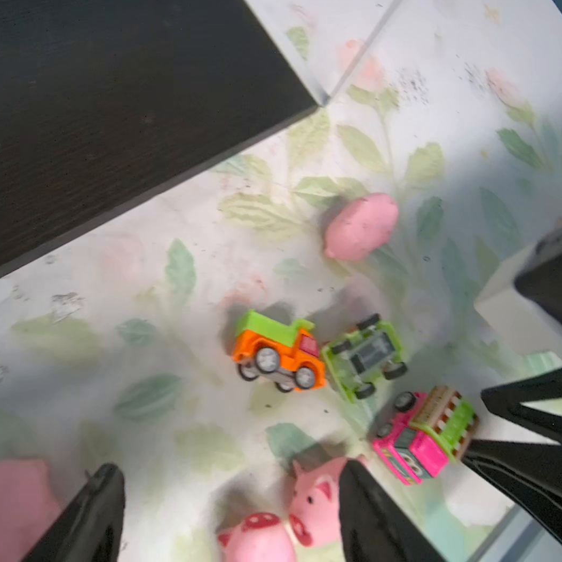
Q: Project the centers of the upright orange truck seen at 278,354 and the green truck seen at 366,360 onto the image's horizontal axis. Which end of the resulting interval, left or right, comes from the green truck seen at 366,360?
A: Right
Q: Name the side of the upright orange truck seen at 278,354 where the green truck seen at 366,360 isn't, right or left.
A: Left
